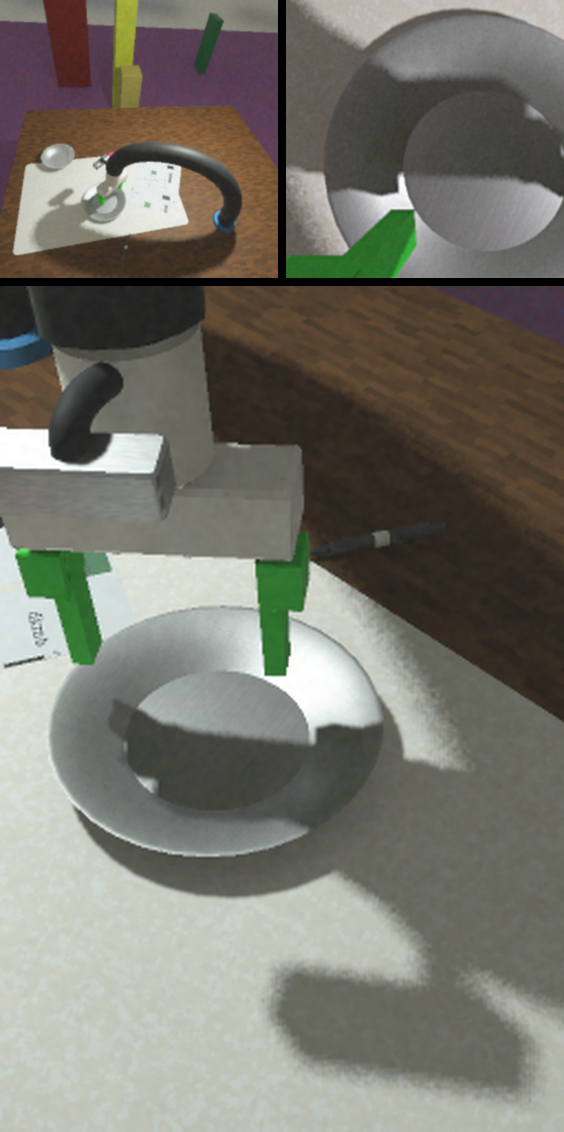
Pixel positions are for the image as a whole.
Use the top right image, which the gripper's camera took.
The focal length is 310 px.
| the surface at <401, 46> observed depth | 7 inches |
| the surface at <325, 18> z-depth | 8 inches |
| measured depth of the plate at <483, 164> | 7 inches |
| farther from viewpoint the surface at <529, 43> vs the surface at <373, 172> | the surface at <373, 172> |
